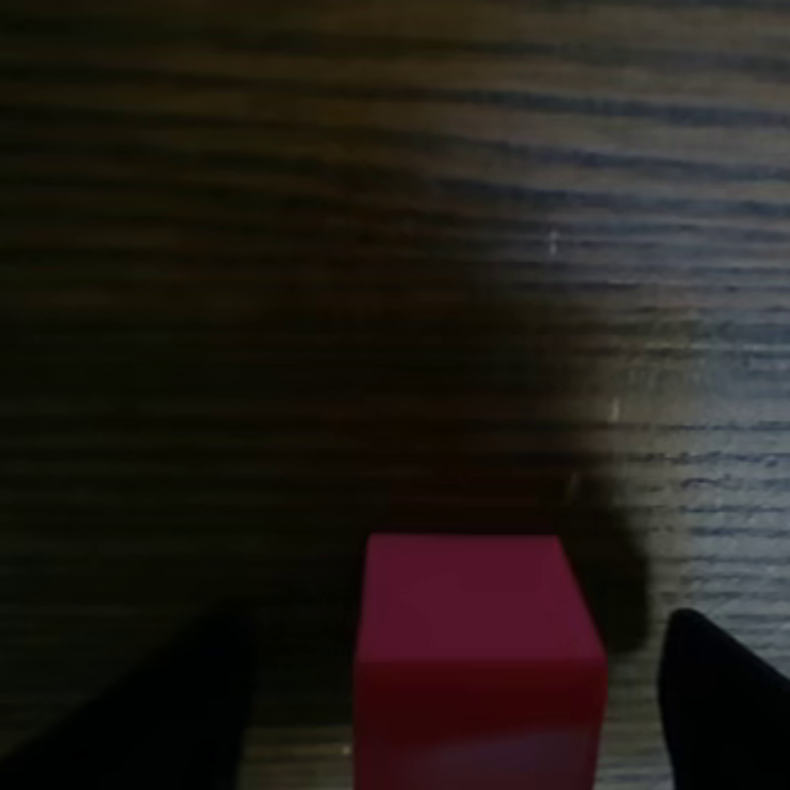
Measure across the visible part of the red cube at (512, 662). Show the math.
True size: about 2.5 cm
Edges: (356, 662), (604, 662)
Size in the image = 604 - 356 = 248 px
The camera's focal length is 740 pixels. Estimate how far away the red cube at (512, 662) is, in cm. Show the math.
Distance = focal length * true size / size in the image = 740 * 2.5 / 248 = 7.5 cm
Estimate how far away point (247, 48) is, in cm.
8.2
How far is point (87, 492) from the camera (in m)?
0.094
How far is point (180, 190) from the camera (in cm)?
8.6
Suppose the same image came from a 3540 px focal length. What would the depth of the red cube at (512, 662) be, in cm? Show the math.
Distance = focal length * true size / size in the image = 3540 * 2.5 / 248 = 35.7 cm
